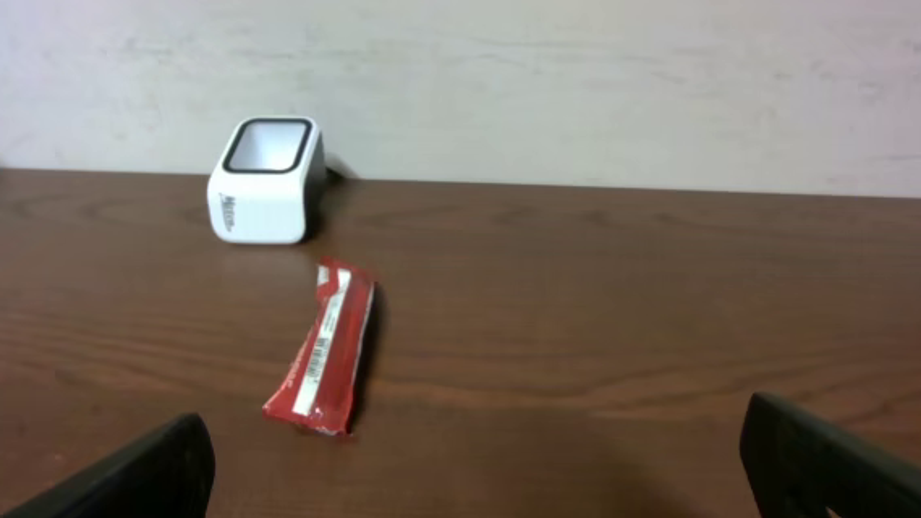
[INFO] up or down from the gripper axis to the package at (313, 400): down
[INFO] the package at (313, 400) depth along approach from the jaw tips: 15.9 cm
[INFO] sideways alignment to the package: 8.5 cm to the left
